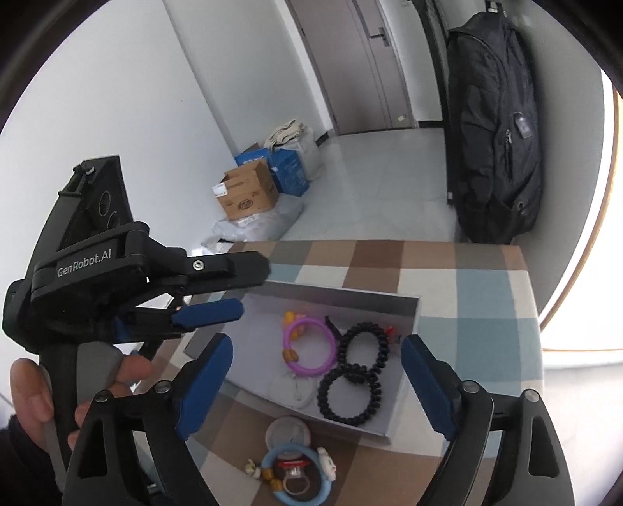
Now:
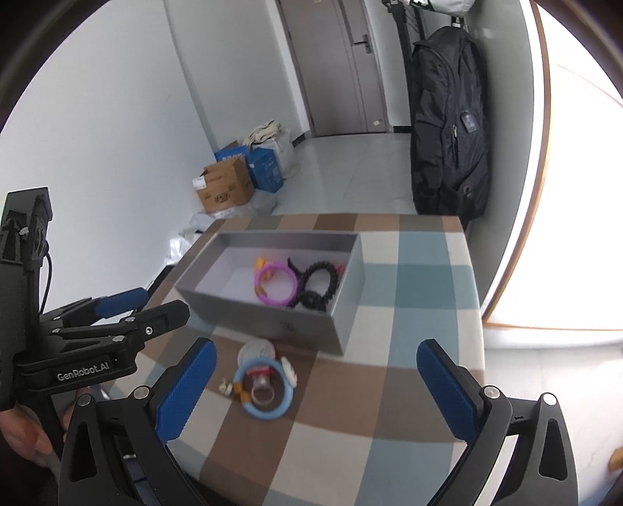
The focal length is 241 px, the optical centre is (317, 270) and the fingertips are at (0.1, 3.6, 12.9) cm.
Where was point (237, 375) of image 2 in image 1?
[266, 460]
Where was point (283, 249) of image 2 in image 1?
[320, 304]
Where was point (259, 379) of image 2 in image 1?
[292, 471]
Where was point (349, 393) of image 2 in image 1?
[394, 487]
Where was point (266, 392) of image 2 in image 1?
[300, 481]
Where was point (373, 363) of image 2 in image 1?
[424, 453]
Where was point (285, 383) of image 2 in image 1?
[322, 477]
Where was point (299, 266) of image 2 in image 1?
[339, 326]
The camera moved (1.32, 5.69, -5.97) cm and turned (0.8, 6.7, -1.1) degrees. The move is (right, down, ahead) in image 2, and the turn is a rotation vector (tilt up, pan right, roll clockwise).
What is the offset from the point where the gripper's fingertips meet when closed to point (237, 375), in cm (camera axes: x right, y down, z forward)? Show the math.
Same point in image 1: (266, 460)
Lens distortion: too large to triangulate
Estimated depth ≈ 19.7 cm
Right of the camera ≈ -7.4 cm
Down from the camera ≈ 9.6 cm
From the fingertips = (right, down, depth) − fingertips = (-7.4, 9.6, 19.7) − (0.1, 3.6, 12.9) = (-7.5, 6.0, 6.8) cm
Between the fingers? no
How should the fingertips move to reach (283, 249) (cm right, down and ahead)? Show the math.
Same point in image 1: (320, 304)
Lens distortion: small
With the camera's turn undone = (320, 304) rotated by (-0.8, -6.7, 1.1) degrees = (291, 307)
Parallax in y = 307 − 249 = 58 px
Pixels from centre = 307 − 270 = 37 px
Depth = (focal length × move down − pixels from centre × move ahead) ÷ parallax = (241 × 5.69 − 37 × (-5.97)) ÷ 58 = (1371.29 − (-220.89)) ÷ 58 = 1592.18 ÷ 58 = 27.5 cm
Right of the camera = (x − centre x) × depth ÷ focal length = (283 − 317) × 27.5 ÷ 241 = -3.9 cm
Down from the camera = (y − centre y) × depth ÷ focal length = (249 − 270) × 27.5 ÷ 241 = -2.4 cm
From the fingertips = (right, down, depth) − fingertips = (-3.9, -2.4, 27.5) − (0.1, 3.6, 12.9) = (-4.0, -6.0, 14.6) cm
Between the fingers? no
